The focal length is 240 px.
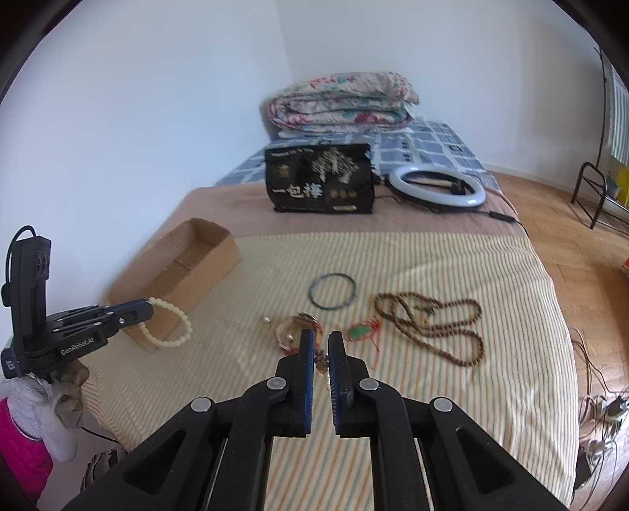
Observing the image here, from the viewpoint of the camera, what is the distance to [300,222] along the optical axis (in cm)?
50.8

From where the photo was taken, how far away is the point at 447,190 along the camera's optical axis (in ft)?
1.705

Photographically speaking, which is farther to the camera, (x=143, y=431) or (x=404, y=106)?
(x=404, y=106)

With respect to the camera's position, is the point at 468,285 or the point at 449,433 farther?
the point at 468,285

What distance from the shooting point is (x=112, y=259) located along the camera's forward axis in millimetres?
482

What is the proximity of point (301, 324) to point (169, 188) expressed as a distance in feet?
2.168

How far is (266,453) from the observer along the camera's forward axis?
0.152 ft

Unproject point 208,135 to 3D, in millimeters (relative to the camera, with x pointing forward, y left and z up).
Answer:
(751, 416, 529)

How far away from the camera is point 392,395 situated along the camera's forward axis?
66 mm

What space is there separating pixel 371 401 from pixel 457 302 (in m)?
0.294

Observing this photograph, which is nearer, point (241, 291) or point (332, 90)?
point (241, 291)

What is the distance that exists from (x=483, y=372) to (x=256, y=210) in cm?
57.0

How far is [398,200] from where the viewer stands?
20.33 inches

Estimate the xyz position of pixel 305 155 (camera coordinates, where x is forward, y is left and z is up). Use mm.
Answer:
(461, 24, 245)

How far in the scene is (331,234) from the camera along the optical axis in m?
0.449

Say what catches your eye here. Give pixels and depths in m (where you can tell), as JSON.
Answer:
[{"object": "loose pearl", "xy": [265, 319], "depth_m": 0.336}, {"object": "bracelet", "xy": [171, 326]}, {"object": "pearl necklace", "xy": [322, 360]}]

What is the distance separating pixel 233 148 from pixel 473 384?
3.653 feet

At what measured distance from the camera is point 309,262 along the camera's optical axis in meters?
0.410
